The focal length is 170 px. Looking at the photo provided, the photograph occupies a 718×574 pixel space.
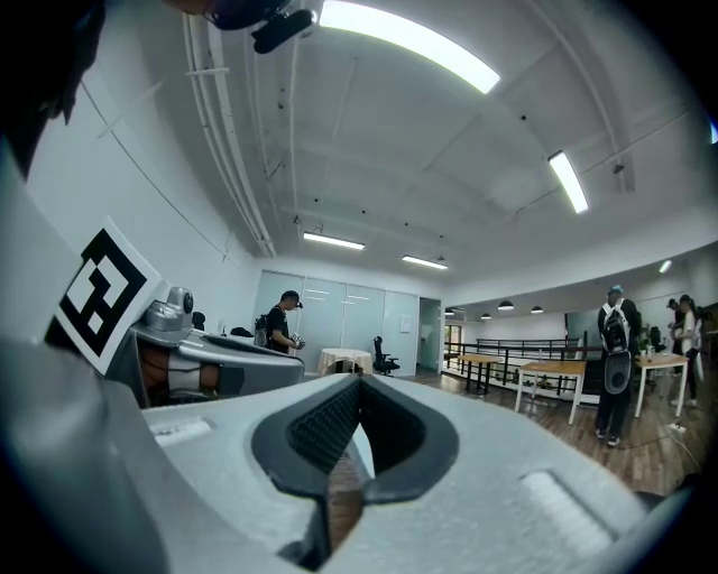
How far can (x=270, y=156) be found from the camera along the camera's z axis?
7.007ft

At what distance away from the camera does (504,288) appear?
3326 millimetres

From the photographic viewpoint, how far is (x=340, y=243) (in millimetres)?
3184

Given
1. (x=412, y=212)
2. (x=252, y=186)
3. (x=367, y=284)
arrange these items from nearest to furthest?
(x=252, y=186)
(x=412, y=212)
(x=367, y=284)

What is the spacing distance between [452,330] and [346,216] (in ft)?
19.182

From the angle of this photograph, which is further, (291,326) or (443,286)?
(443,286)

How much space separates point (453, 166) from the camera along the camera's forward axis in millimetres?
2090

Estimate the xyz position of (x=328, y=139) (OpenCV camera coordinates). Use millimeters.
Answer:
(-482, -2120, 1922)

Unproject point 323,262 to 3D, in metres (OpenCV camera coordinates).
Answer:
(-0.980, -0.649, 4.224)

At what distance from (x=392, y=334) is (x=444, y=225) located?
120.65 inches

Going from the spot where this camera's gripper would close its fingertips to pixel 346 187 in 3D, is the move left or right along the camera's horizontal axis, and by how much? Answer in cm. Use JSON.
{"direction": "left", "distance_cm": 29.2}

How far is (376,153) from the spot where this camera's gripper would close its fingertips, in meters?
2.903

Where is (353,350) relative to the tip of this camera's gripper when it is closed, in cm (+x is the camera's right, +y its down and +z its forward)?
(-18.3, 141.9, 374.8)

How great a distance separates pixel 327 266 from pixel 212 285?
8.502 feet

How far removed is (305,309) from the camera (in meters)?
3.865

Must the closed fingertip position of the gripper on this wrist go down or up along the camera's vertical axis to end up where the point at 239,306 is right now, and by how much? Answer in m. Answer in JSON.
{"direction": "down", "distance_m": 0.336}

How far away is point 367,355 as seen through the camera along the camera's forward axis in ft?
10.224

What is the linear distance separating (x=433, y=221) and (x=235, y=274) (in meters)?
4.328

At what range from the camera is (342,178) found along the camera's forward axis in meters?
2.681

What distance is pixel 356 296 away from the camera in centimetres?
431.5

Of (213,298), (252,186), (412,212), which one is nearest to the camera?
(213,298)

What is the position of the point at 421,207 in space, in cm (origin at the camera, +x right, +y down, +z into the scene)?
(121.3, -164.8, 316.5)

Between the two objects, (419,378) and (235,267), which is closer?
(235,267)

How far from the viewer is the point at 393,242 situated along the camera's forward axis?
14.523 feet

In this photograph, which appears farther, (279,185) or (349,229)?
(349,229)

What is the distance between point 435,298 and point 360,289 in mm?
2497

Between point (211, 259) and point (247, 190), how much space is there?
124.1 centimetres
